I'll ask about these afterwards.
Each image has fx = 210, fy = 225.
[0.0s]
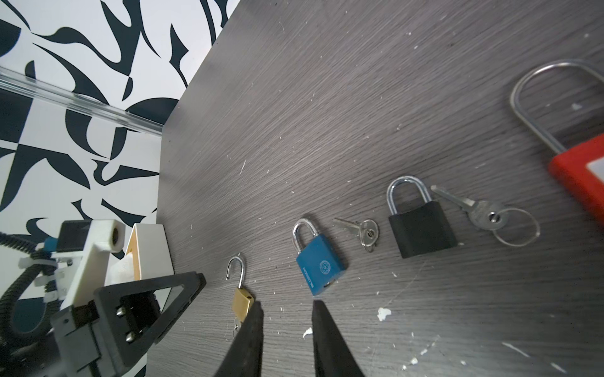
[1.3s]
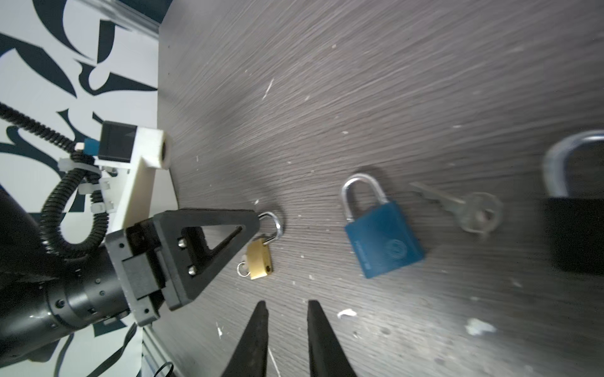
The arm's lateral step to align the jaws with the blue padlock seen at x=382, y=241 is 5.8 cm to the right.
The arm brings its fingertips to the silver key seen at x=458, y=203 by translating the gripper 9.3 cm to the right, 3.0 cm up and 3.6 cm forward.
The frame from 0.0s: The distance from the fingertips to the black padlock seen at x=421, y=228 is 9.7 cm.
